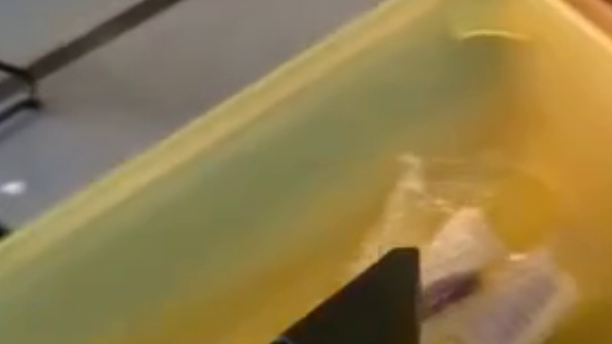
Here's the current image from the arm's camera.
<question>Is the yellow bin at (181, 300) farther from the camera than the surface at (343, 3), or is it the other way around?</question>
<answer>the surface at (343, 3)</answer>
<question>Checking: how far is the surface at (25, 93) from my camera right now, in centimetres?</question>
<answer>about 163 centimetres</answer>
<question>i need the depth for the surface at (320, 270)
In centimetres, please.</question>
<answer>about 20 centimetres</answer>
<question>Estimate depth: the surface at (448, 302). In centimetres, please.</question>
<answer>about 16 centimetres</answer>
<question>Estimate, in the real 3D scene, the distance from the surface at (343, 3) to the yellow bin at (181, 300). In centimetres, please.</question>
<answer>about 138 centimetres</answer>
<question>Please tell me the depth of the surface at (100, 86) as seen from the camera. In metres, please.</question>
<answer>about 1.60 metres</answer>
